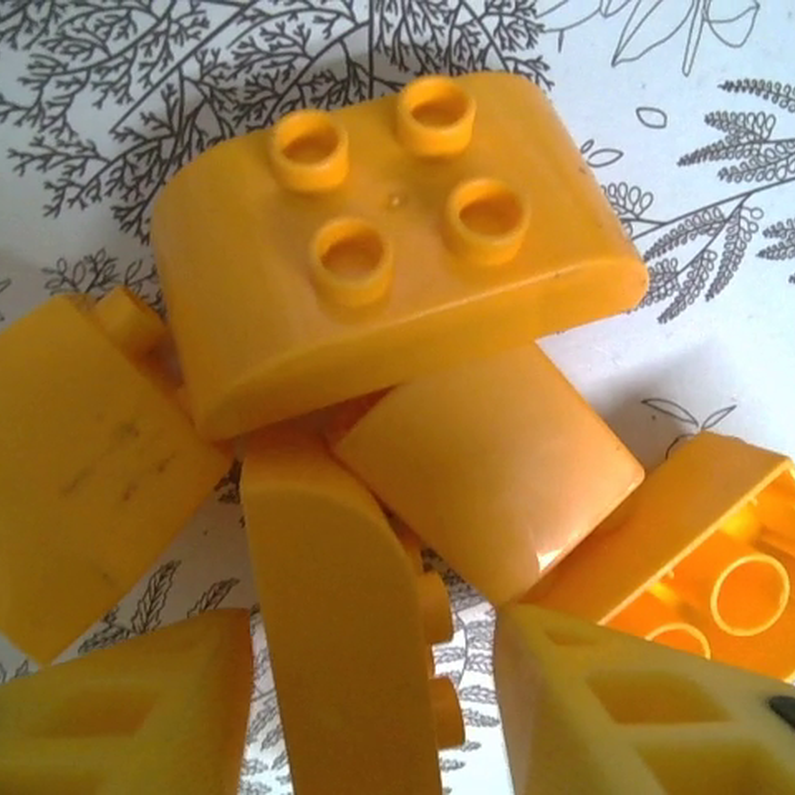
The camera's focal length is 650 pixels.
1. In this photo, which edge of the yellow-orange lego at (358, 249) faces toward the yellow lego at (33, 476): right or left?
left
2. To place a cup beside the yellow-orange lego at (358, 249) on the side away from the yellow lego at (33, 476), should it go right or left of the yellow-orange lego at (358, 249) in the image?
right
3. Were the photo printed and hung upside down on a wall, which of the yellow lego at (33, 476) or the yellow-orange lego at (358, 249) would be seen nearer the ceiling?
the yellow lego
